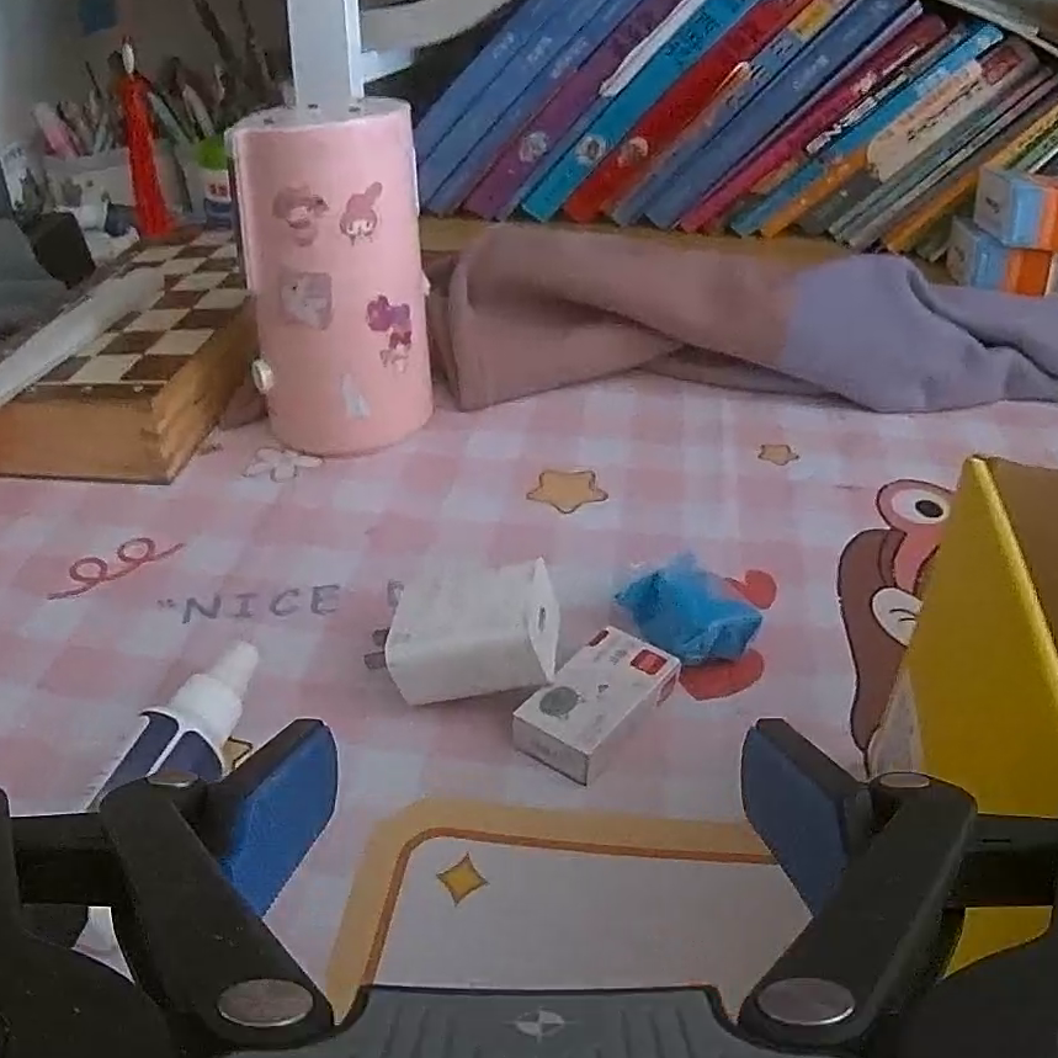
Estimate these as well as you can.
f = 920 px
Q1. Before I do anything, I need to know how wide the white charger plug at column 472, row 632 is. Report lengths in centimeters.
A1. That'd be about 5.7 cm.

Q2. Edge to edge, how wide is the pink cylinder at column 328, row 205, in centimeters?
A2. The pink cylinder at column 328, row 205: about 7.9 cm.

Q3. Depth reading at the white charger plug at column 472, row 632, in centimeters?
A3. Maybe 28.9 cm.

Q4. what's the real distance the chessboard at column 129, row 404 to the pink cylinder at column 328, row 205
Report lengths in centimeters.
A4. Close to 13.2 cm.

